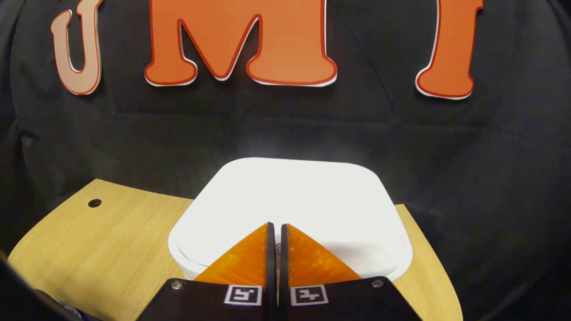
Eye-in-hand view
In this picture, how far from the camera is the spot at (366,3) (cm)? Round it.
23 centimetres
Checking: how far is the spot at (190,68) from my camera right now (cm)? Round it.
30 centimetres
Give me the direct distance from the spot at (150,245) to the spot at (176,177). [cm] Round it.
22 centimetres
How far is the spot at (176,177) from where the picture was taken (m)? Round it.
0.52 metres
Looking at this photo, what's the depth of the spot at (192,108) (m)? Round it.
0.37 metres
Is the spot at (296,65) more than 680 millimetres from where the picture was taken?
No
